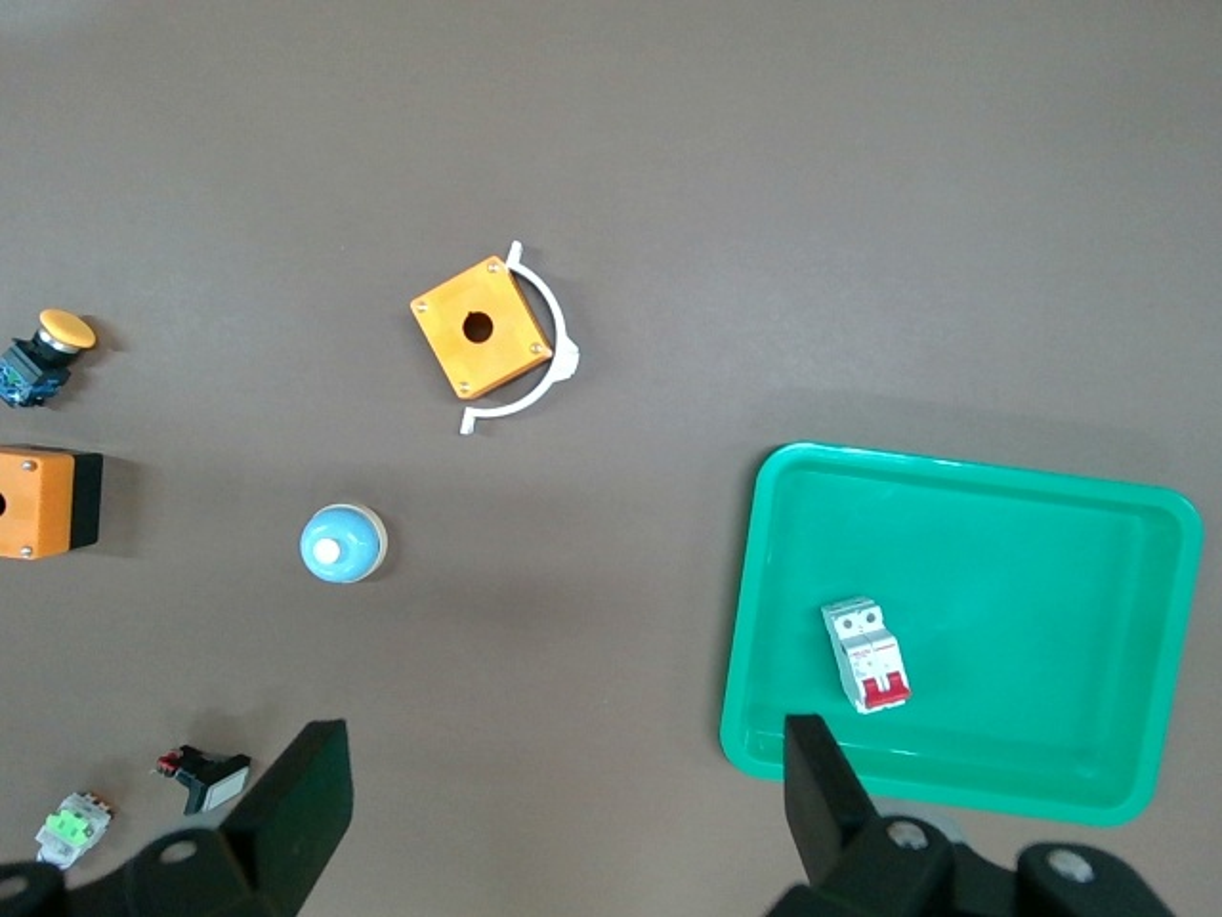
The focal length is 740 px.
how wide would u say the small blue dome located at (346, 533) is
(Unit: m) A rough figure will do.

0.06 metres

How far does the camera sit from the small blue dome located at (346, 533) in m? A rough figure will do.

0.56 metres

